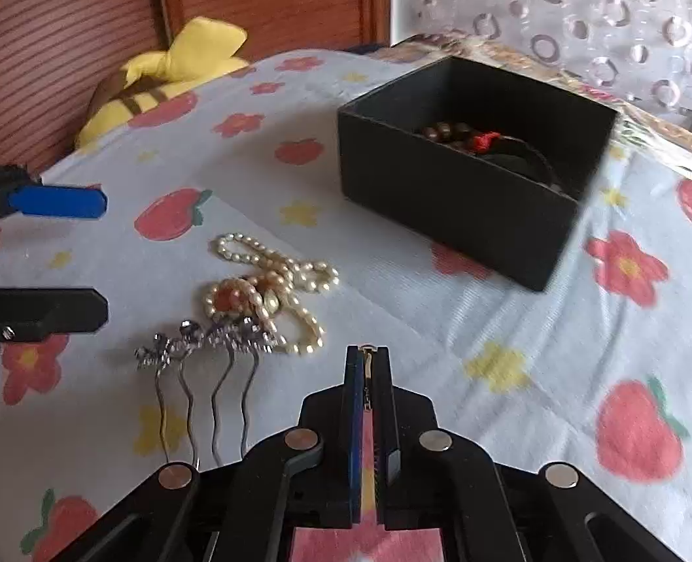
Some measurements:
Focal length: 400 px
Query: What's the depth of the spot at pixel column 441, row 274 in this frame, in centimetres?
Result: 19
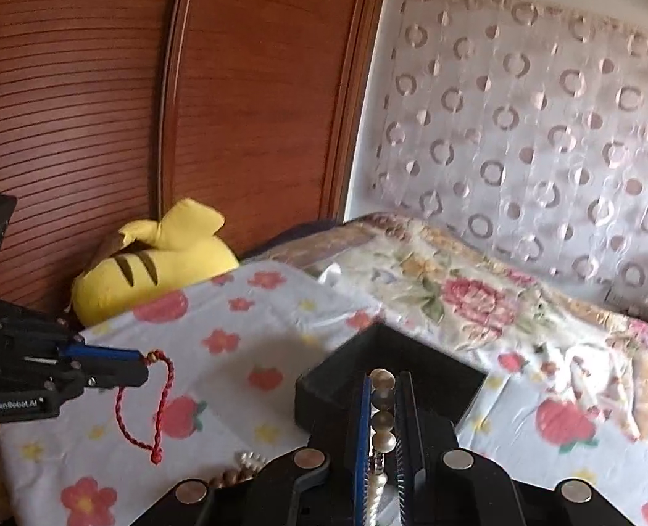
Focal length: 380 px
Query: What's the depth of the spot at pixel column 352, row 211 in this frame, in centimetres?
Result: 257
